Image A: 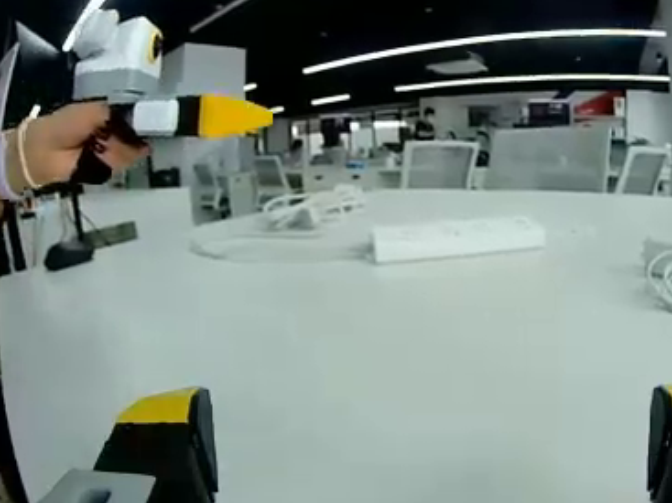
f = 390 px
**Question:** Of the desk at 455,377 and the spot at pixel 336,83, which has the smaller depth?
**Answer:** the desk at 455,377

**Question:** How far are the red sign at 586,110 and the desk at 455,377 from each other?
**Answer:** 490.4 cm

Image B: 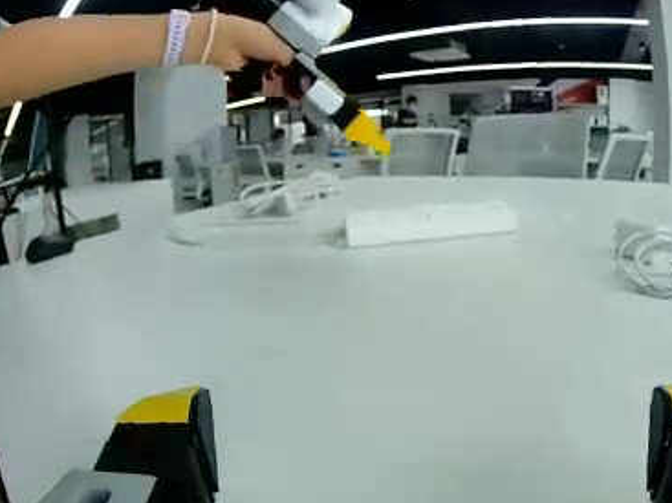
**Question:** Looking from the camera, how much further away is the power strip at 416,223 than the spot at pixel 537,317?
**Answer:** 20.3 cm

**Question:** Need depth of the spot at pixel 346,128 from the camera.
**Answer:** 35.6 cm

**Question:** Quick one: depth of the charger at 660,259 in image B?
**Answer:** 24.9 cm

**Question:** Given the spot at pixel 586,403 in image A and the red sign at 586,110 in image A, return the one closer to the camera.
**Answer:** the spot at pixel 586,403 in image A

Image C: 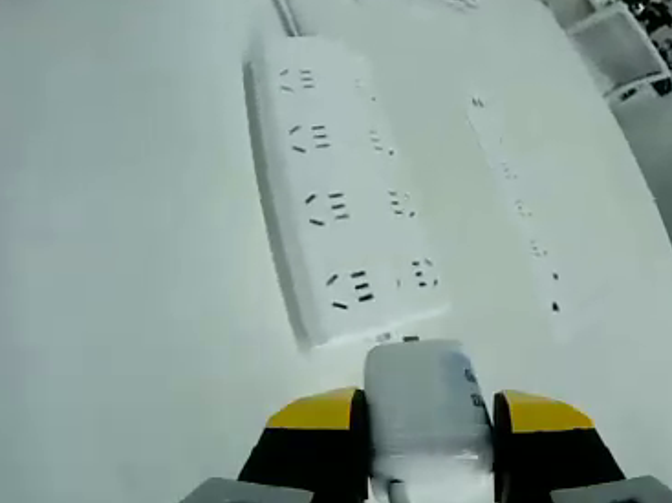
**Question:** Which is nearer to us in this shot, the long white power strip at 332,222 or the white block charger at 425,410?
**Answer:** the white block charger

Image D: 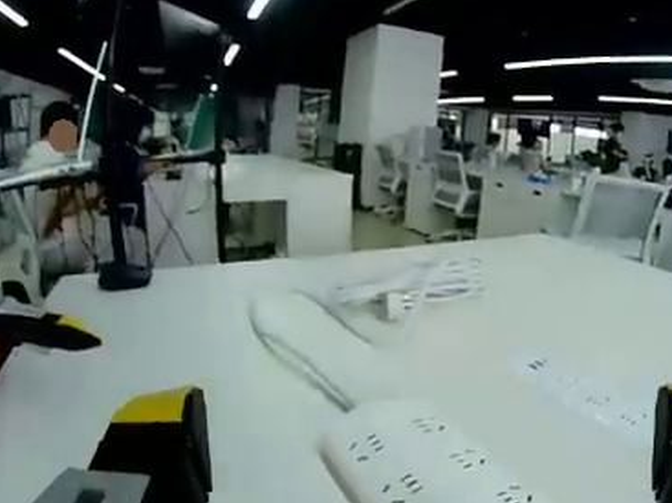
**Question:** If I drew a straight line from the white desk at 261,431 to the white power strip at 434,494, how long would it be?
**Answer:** 15.6 cm

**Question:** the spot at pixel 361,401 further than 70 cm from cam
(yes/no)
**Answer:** no

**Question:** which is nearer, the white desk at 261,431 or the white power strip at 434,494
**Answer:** the white power strip

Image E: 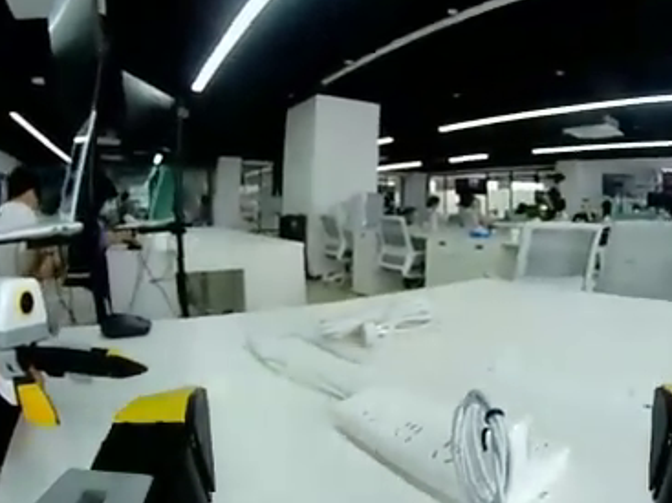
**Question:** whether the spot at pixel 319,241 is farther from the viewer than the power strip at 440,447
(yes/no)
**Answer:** yes

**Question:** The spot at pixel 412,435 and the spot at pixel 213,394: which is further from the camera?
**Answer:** the spot at pixel 213,394

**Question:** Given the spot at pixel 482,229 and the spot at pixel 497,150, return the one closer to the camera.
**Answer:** the spot at pixel 482,229

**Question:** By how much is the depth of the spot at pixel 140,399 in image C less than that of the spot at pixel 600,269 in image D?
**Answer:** 50.1 cm

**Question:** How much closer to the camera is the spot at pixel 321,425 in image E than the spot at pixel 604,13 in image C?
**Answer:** 65.8 cm

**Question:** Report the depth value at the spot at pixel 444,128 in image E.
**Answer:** 483.7 cm

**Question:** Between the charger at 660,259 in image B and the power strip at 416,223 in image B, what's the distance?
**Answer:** 25.9 cm

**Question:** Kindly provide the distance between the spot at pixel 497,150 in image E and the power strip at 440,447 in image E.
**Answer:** 480.8 cm

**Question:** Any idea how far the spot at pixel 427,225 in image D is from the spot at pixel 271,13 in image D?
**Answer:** 342.7 cm

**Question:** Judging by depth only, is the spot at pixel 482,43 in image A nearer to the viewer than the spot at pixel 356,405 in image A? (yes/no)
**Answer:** no

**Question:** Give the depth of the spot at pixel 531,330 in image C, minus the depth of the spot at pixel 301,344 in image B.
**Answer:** 7.1 cm

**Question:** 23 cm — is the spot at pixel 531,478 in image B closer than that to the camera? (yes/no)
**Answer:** yes

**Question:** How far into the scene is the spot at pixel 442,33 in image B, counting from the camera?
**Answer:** 408.5 cm

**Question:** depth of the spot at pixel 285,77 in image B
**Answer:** 36.1 cm

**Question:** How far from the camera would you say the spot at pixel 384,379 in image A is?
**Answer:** 19.6 cm

